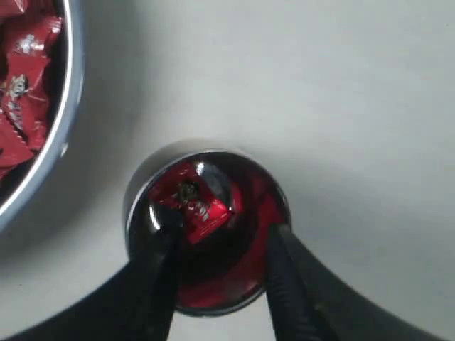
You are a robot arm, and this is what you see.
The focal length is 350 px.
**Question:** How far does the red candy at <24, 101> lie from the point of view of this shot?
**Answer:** 15.8 cm

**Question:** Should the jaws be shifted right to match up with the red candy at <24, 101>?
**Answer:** No

